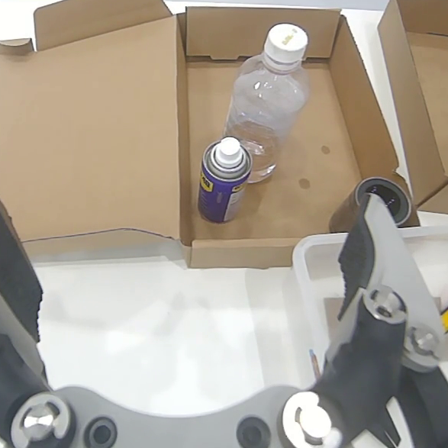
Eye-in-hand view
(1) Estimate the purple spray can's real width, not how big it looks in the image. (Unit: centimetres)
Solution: 4.2 centimeters.
